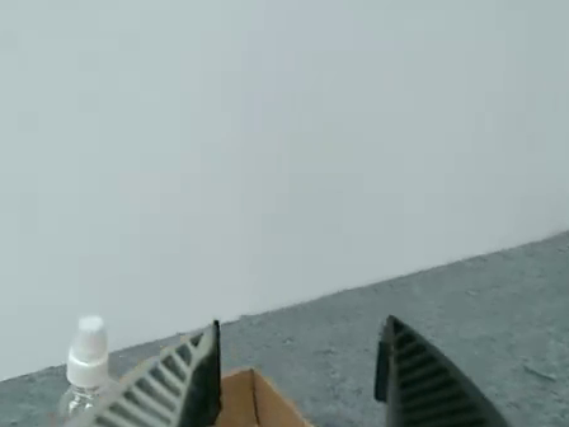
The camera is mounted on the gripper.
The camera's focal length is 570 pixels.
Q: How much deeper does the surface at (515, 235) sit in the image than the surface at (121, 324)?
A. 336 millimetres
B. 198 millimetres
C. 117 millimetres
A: B.
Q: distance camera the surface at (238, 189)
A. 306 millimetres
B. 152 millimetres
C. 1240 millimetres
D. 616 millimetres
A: D.
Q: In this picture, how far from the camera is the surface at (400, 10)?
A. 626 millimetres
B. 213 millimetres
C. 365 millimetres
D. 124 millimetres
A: A.
